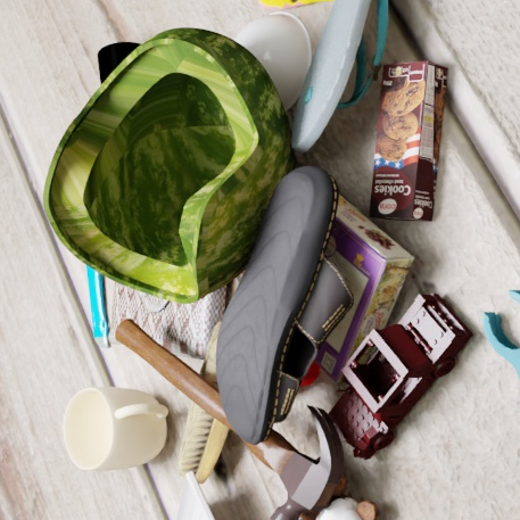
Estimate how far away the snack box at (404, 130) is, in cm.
97.4
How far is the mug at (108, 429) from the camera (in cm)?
122.1
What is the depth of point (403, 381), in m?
0.947
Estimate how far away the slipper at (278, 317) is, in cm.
98.1
